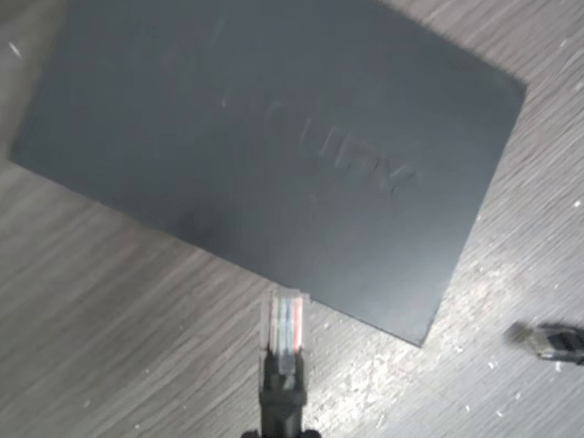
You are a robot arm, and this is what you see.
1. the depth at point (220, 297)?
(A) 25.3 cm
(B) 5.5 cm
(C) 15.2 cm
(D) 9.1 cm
C
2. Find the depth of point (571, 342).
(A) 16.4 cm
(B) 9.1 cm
A
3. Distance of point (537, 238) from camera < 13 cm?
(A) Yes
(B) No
B
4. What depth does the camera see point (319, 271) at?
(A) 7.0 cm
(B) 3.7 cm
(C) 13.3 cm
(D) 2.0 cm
C
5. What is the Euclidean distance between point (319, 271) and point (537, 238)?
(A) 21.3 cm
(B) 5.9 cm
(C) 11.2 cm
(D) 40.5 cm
C
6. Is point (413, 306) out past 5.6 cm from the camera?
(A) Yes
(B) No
A
